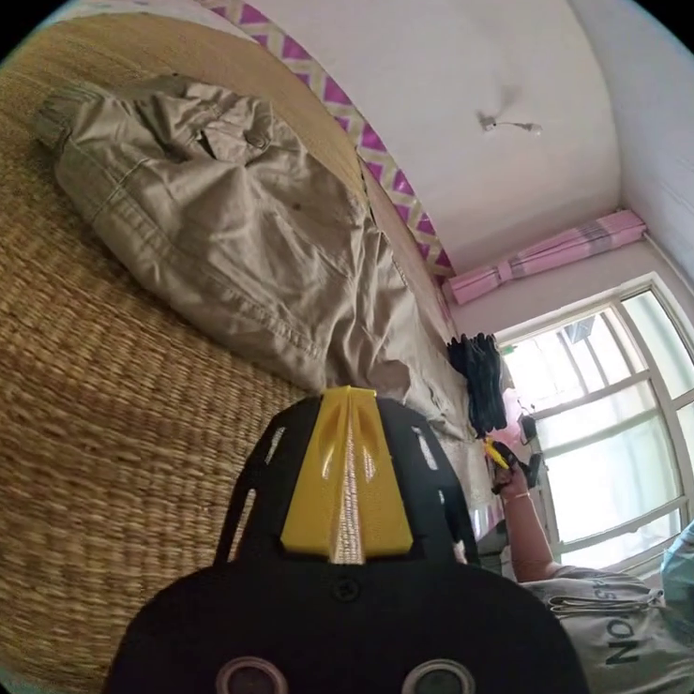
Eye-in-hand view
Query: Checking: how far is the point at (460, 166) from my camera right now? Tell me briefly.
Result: The camera depth at the point at (460, 166) is 2.04m.
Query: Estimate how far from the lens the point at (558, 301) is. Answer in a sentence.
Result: The range from the camera to the point at (558, 301) is 2.32m.
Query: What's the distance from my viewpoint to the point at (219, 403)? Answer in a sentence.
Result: In camera coordinates, the point at (219, 403) has a depth of 0.25m.
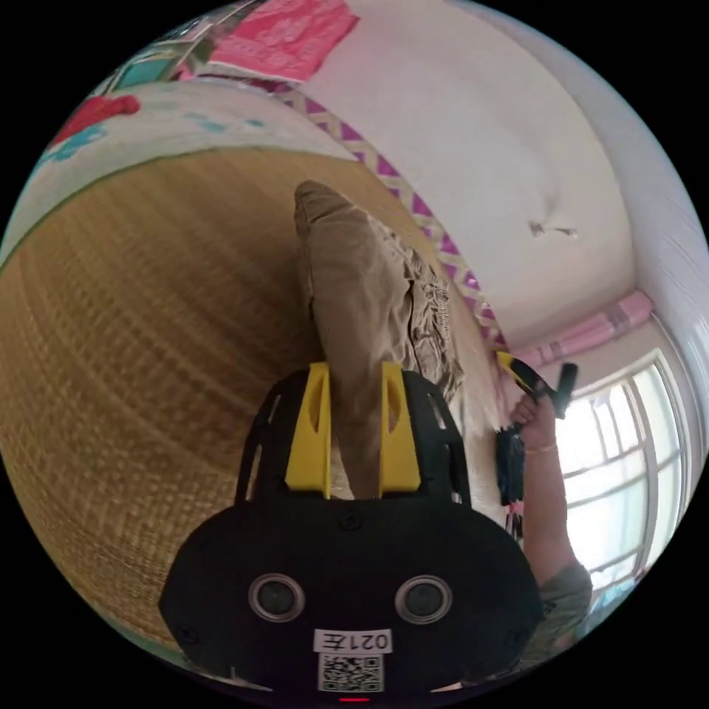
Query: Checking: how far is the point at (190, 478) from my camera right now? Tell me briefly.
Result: The camera depth at the point at (190, 478) is 0.16m.
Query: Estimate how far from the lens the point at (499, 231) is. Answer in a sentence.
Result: The range from the camera to the point at (499, 231) is 1.56m.
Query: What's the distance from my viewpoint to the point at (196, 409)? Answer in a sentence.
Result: In camera coordinates, the point at (196, 409) has a depth of 0.19m.
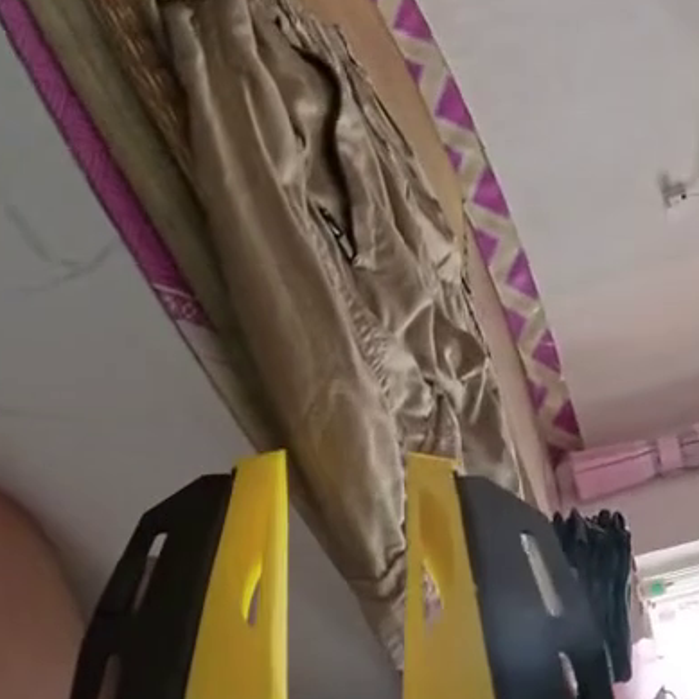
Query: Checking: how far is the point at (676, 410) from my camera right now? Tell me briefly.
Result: The camera depth at the point at (676, 410) is 3.08m.
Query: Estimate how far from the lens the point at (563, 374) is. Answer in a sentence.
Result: The range from the camera to the point at (563, 374) is 3.13m.
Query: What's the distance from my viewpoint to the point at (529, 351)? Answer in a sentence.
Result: In camera coordinates, the point at (529, 351) has a depth of 3.08m.
